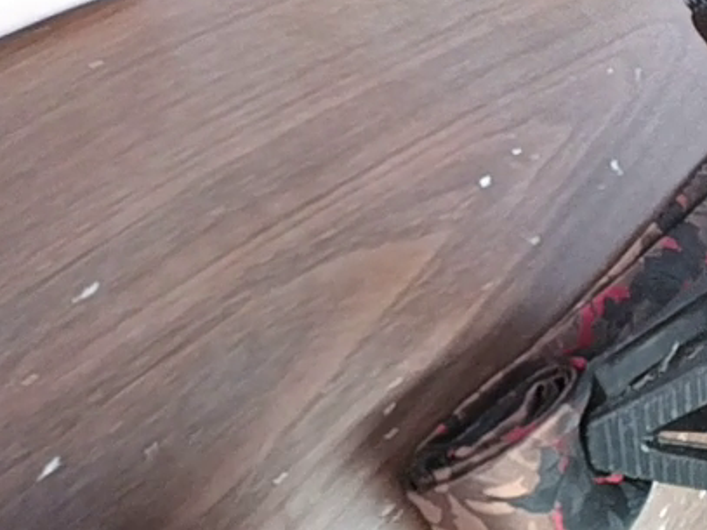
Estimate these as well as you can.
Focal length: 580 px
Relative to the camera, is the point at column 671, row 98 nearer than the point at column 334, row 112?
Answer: nope
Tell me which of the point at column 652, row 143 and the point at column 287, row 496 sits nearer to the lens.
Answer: point at column 287, row 496
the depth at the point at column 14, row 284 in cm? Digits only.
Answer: 14.0
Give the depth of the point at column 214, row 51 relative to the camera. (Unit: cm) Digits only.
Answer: 18.3
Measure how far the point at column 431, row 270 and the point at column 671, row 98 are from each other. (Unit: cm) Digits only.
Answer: 17.3
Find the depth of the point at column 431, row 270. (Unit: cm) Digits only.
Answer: 17.7
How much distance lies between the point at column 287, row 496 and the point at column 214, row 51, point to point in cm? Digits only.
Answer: 14.1
